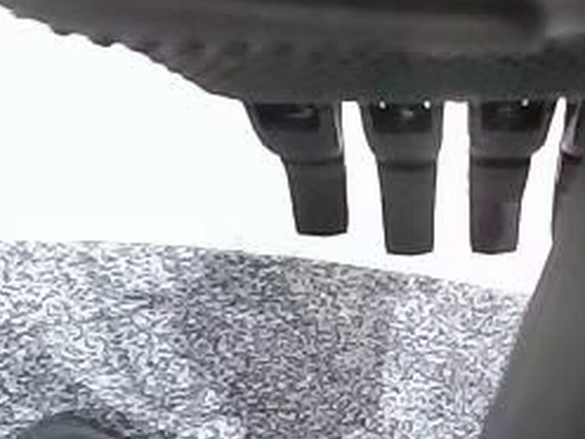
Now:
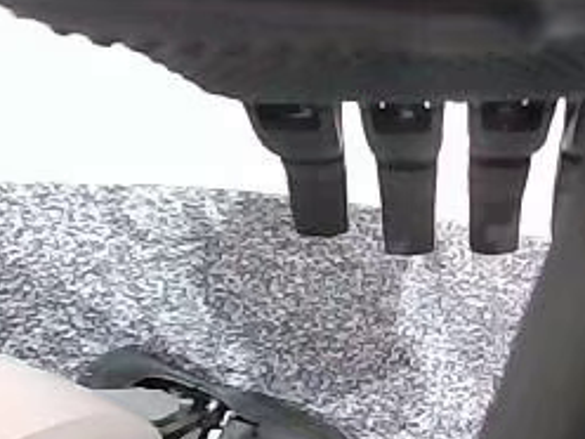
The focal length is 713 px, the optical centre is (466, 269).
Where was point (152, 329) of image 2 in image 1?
[90, 393]
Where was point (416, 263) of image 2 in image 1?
[375, 316]
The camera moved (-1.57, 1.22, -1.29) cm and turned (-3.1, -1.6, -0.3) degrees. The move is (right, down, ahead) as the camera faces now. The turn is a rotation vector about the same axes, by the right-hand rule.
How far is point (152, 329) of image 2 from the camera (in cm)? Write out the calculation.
Match in image 1: (90, 393)
Lens distortion: small
With the camera's turn undone = (90, 393) rotated by (3.1, 1.6, 0.3) degrees = (117, 350)
Shift in x = 117 - 152 = -35 px
Pixels from centre = 117 - 466 = -349 px
Depth = (focal length × move right - pixels from centre × move ahead) / shift = (713 × (-1.57) - (-349) × (-1.29)) / (-35) = (-1119.41 - 450.21) / (-35) = -1569.62 / (-35) = 44.8 cm
